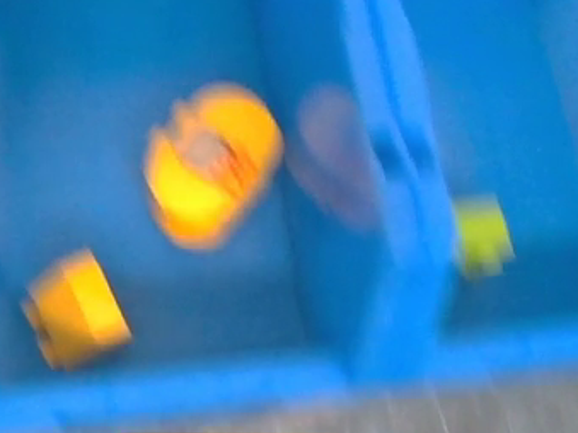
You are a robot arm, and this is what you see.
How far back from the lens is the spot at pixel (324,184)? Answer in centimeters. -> 25.7 centimeters or so.
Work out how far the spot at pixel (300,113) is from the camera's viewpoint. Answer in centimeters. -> About 27.6 centimeters.
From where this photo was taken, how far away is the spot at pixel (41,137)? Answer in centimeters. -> Depth: 30.0 centimeters.
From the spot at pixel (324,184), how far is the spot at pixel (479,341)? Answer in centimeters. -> About 8.1 centimeters, straight-line.
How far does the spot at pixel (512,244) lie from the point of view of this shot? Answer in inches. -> The depth is 12.9 inches.
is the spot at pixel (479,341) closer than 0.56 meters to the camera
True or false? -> True.
